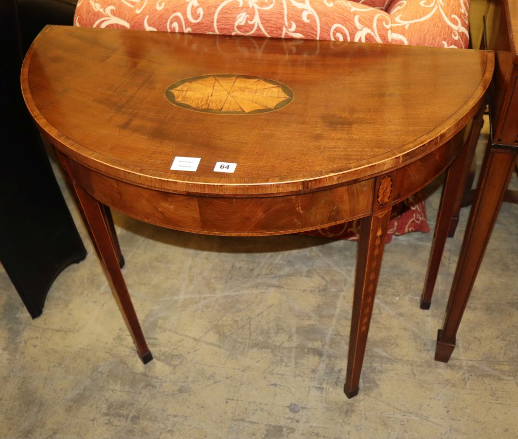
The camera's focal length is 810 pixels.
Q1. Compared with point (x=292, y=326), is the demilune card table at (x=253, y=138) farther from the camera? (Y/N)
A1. N

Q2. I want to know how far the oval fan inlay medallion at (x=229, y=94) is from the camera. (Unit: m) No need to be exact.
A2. It's roughly 1.58 m from the lens.

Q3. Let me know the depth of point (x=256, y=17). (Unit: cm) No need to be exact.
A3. Close to 182 cm.

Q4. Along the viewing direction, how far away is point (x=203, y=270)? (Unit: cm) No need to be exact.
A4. 225 cm.

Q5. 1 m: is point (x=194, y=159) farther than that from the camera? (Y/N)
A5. Y

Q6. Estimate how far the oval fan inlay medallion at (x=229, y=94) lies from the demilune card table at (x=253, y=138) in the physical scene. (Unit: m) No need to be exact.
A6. It's about 0.18 m.

